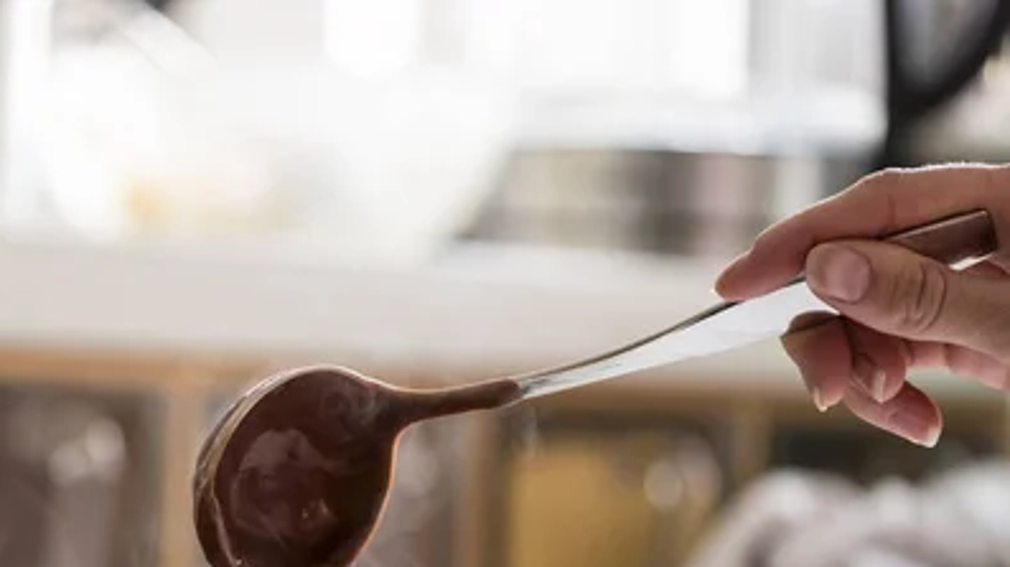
The metal ladle has a depth from the camera of 100.2 cm.
